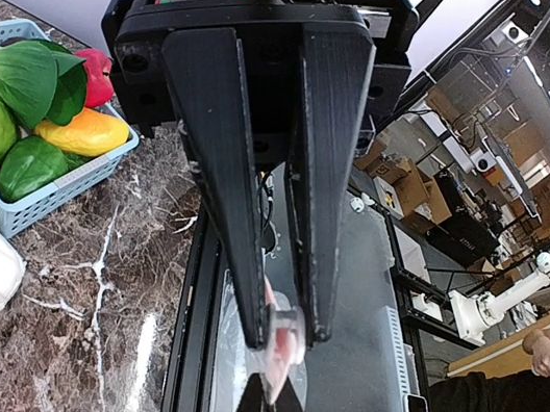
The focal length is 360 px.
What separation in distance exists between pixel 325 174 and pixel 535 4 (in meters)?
0.810

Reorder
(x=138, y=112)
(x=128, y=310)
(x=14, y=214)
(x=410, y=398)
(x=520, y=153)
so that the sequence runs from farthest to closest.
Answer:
(x=520, y=153) > (x=410, y=398) > (x=128, y=310) > (x=14, y=214) > (x=138, y=112)

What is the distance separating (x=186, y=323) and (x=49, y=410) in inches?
7.93

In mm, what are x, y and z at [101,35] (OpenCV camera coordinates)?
(-365, -360, 634)

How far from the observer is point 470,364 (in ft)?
6.882

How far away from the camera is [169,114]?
12.8 cm

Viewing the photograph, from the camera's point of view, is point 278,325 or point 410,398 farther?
point 410,398

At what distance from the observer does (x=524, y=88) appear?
3686 millimetres

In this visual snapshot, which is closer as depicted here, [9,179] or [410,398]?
[9,179]

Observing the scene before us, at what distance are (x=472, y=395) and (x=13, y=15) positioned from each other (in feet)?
4.708

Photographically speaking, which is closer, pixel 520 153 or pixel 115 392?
pixel 115 392

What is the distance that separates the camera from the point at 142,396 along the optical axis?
327 millimetres

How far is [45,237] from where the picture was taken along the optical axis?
1.158 feet

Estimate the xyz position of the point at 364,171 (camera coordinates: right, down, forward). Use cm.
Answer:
(83.0, -32.2, 325.5)

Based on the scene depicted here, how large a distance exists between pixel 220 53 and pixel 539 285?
3.243 ft

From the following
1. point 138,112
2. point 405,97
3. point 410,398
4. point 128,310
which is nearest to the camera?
point 138,112

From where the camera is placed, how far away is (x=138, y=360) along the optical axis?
35.0 centimetres

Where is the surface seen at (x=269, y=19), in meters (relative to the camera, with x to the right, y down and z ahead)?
(-0.001, -0.049, 0.086)

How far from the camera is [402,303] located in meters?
0.795

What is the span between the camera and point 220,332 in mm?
444

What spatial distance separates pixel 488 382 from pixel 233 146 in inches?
45.38

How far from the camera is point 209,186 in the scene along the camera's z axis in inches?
3.14

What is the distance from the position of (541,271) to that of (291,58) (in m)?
0.952
